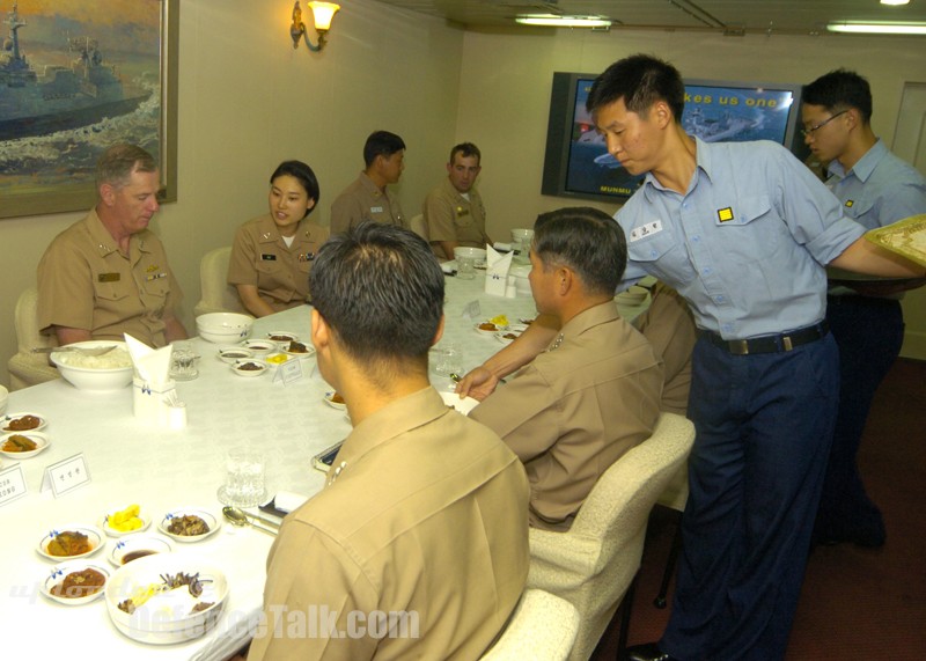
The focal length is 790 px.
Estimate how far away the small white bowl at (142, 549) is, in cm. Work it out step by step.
Opposite edges: (107, 559), (168, 540)
Actual span: about 12.1 cm
Span in pixels = sqrt((168 - 107)^2 + (559 - 540)^2) = 64 px
Distance = focal length * actual span / span in pixels = 790 * 12.1 / 64 = 149.4 cm
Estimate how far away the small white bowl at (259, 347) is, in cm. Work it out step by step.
Opposite edges: (242, 345), (276, 344)
Actual span: about 12.2 cm
Span in pixels = sqrt((276 - 242)^2 + (345 - 344)^2) = 34 px
Distance = focal length * actual span / span in pixels = 790 * 12.2 / 34 = 283.5 cm
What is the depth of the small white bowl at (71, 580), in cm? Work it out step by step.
Opposite edges: (41, 584), (107, 584)
Actual span: about 11.5 cm
Span in pixels = 107 - 41 = 66 px
Distance = focal length * actual span / span in pixels = 790 * 11.5 / 66 = 137.7 cm
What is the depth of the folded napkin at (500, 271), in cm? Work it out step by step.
Opposite edges: (499, 252), (492, 295)
Actual span: about 23.1 cm
Span in pixels = sqrt((499 - 492)^2 + (295 - 252)^2) = 44 px
Distance = focal length * actual span / span in pixels = 790 * 23.1 / 44 = 414.8 cm
